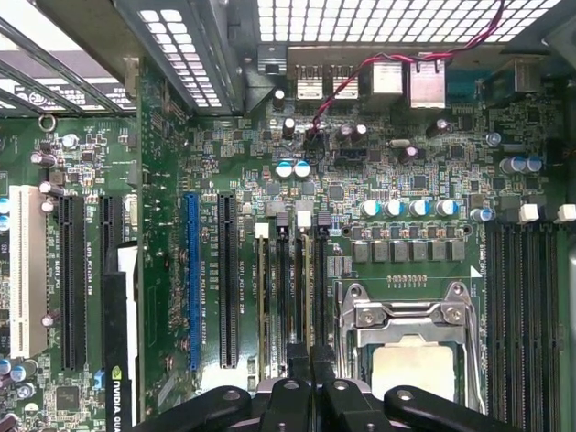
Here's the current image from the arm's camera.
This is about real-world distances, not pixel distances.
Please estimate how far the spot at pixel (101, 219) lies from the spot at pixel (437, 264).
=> 179 millimeters
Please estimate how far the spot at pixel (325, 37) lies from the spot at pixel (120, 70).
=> 84 millimeters
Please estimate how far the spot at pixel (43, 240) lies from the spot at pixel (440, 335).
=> 213 millimeters
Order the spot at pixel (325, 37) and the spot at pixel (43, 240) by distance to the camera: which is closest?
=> the spot at pixel (325, 37)
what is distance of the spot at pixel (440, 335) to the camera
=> 189 millimeters
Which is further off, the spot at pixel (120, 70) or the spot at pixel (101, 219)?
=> the spot at pixel (101, 219)
